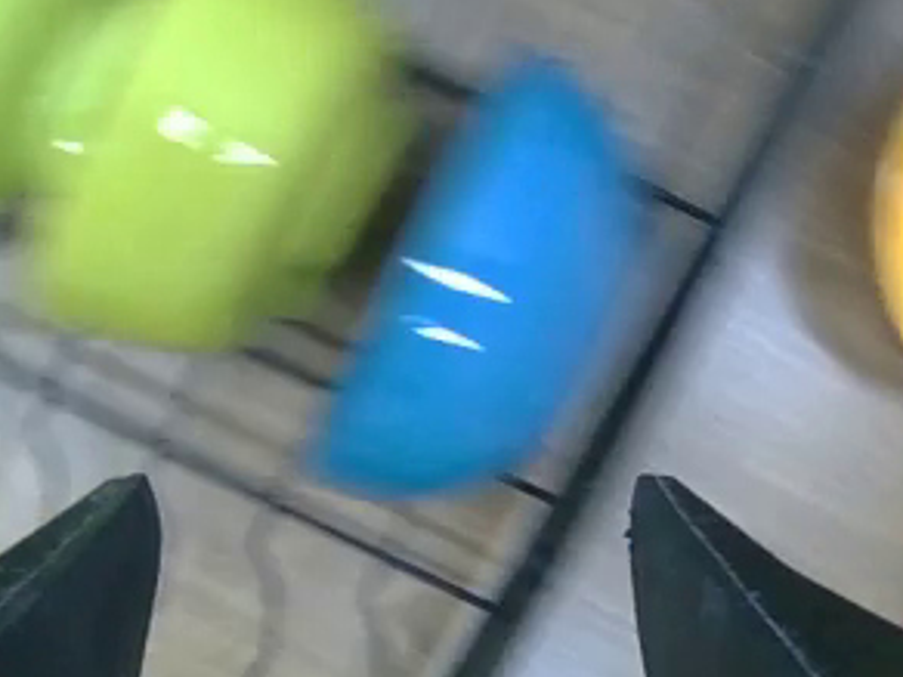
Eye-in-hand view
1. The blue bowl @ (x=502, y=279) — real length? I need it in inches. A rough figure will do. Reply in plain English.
I make the blue bowl @ (x=502, y=279) about 4 in.
